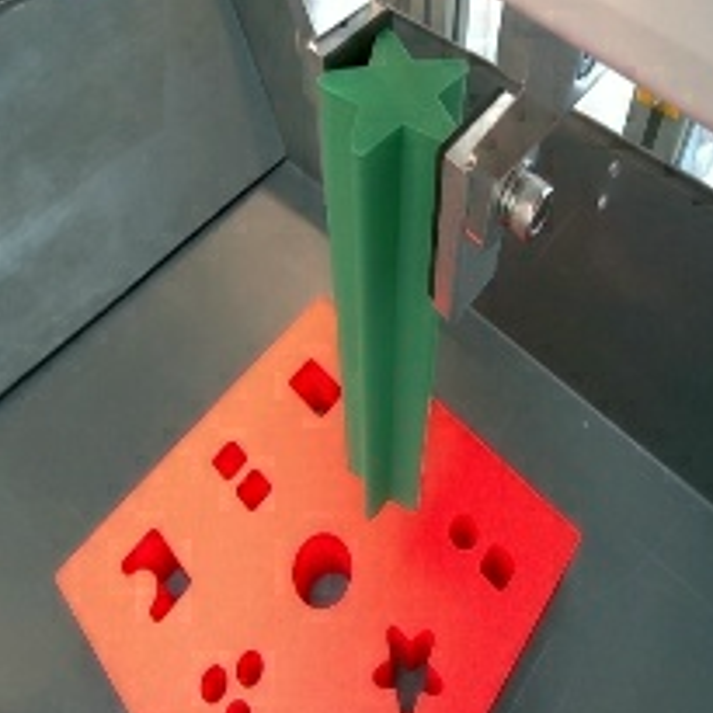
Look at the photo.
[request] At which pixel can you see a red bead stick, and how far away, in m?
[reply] no red bead stick in view
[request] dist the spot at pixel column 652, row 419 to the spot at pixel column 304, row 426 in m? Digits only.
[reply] 0.254
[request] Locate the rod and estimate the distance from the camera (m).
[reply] column 377, row 318, 0.150 meters
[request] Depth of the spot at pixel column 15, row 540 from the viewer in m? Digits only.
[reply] 0.402
